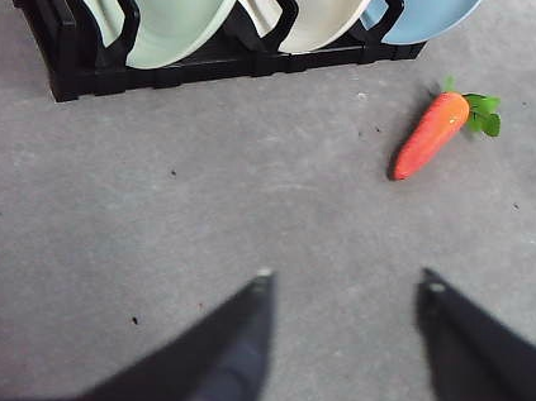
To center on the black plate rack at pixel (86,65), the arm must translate left.
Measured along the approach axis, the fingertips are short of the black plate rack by 32.9 centimeters.
